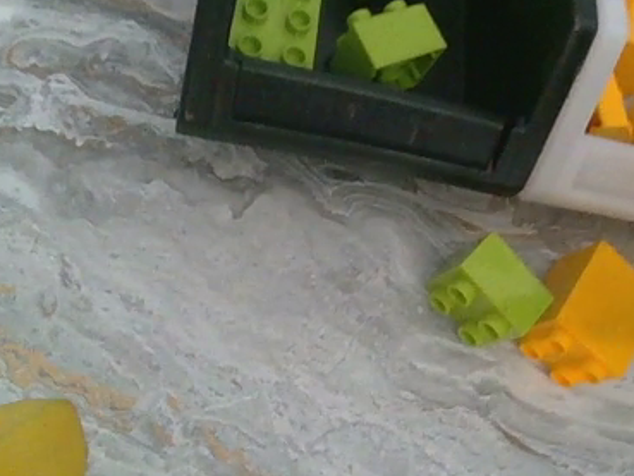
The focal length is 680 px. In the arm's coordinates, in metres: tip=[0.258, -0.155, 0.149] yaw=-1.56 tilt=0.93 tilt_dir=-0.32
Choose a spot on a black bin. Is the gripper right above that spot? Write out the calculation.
Black bin: at (349, 115)
Where the gripper would land: (244, 459)
Error right in the image ≈ 0.016 m
Error up in the image ≈ 0.102 m
Image right, in the arm's axes = (cos(yaw), sin(yaw)) = (cos(-1.56), sin(-1.56)) = (0.011, -1.000)
Image up, in the arm's axes = (-sin(yaw), cos(yaw)) = (1.000, 0.011)
Move = error right · image right + error up · image up = 0.016 · (0.011, -1.000) + 0.102 · (1.000, 0.011) = (0.102, -0.015) m
New position = tip + move = (0.258, -0.155) + (0.102, -0.015) = (0.360, -0.170) m
Distance to move = √(0.102² + (-0.015)²) = 0.103 m
Lined up (within 0.02 m)? 0.103 ≥ 0.02, so no
